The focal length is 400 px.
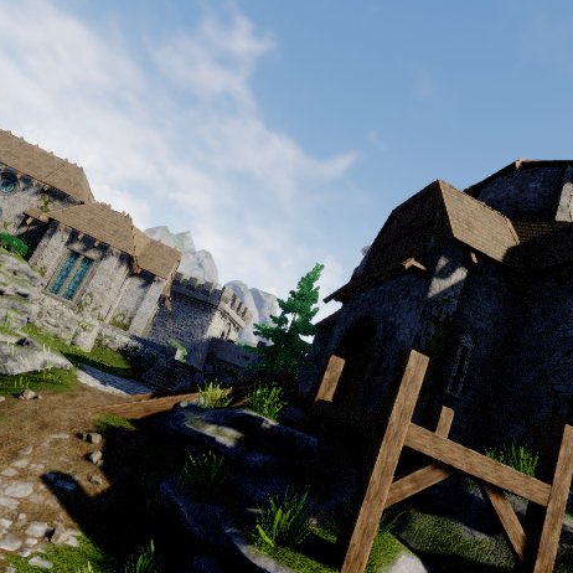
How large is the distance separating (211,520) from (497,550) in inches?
194

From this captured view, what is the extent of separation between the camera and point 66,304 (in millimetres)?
27864

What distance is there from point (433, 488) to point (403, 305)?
5860 millimetres

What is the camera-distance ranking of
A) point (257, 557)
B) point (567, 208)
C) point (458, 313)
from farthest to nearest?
1. point (567, 208)
2. point (458, 313)
3. point (257, 557)

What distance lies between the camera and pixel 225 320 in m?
56.1

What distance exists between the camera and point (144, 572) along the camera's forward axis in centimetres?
584

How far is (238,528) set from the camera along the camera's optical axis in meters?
5.74

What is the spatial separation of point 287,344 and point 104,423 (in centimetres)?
1640

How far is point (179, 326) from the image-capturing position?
53.8m

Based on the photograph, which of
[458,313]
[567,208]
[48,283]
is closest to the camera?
[458,313]

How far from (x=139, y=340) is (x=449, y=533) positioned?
2636 cm

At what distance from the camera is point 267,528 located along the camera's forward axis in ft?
18.1

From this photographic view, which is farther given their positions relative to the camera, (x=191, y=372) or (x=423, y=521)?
(x=191, y=372)

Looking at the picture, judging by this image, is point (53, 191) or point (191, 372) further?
point (53, 191)

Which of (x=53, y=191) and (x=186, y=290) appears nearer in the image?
(x=53, y=191)

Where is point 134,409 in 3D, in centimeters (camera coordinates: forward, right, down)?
(1017, -406, 330)

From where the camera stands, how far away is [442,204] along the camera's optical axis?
1351 cm

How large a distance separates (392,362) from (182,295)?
47.0 m

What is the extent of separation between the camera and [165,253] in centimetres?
3462

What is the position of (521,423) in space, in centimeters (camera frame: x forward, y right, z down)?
(1056, 609, 361)

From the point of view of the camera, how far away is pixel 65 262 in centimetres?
2851

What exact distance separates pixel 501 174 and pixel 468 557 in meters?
15.1

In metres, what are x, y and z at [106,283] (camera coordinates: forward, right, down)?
(28.94, -13.55, -0.17)
